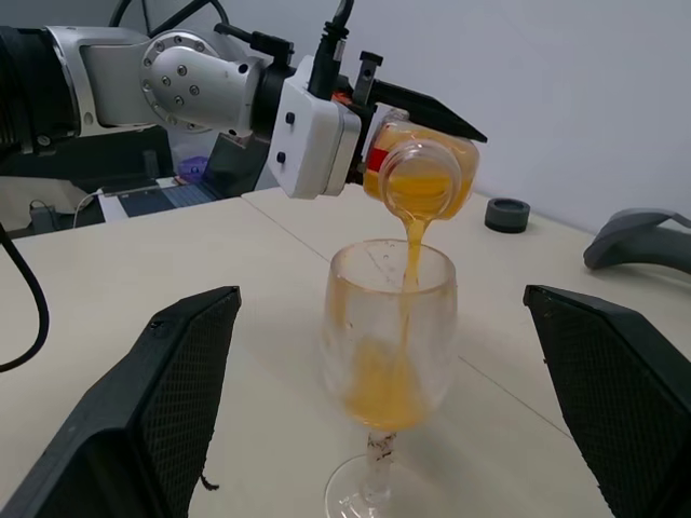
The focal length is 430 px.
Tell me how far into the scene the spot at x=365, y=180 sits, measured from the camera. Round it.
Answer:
approximately 22 centimeters
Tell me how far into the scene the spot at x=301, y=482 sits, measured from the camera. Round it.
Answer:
approximately 28 centimeters
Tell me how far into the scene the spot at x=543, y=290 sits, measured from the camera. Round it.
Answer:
approximately 9 centimeters
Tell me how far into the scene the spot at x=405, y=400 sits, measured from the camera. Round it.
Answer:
approximately 21 centimeters
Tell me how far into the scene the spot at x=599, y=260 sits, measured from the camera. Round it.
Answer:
approximately 52 centimeters
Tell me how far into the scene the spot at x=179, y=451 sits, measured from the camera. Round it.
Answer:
approximately 7 centimeters
